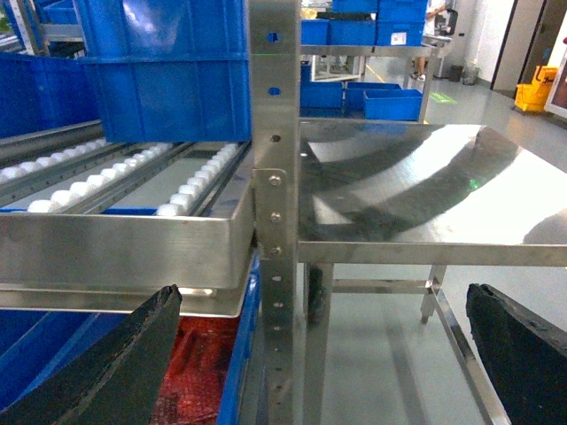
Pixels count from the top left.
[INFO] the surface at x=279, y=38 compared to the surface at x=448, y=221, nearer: surface at x=279, y=38
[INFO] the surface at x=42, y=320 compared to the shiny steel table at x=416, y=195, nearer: shiny steel table at x=416, y=195
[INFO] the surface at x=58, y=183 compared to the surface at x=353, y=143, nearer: surface at x=58, y=183
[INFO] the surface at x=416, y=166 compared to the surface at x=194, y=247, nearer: surface at x=194, y=247
